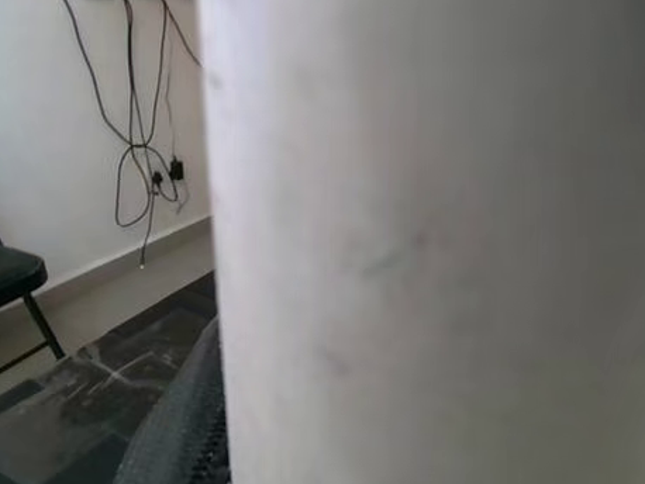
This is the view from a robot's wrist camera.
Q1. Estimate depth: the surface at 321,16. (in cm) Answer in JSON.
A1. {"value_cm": 4.6}

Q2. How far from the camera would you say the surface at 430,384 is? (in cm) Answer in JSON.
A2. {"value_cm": 5.4}

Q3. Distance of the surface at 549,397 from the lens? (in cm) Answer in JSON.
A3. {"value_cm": 5.6}

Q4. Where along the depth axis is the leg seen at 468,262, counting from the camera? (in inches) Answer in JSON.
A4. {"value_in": 2.0}

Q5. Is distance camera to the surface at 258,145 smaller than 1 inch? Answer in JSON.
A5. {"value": false}

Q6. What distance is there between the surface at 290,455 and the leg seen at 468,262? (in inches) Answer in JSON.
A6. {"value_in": 1.1}

